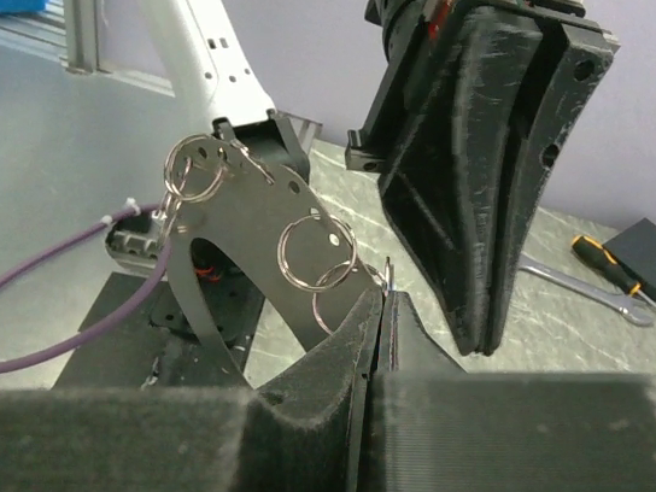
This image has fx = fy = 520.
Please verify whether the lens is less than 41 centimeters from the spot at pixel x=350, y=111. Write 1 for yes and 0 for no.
0
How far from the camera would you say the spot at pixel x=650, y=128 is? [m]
0.665 meters.
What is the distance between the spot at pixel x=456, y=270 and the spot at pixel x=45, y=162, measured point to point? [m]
0.494 meters.
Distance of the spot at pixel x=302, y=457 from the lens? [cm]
4.7 centimeters.
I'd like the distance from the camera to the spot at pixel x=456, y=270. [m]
0.202 meters.
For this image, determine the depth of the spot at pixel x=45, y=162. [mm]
561 millimeters.
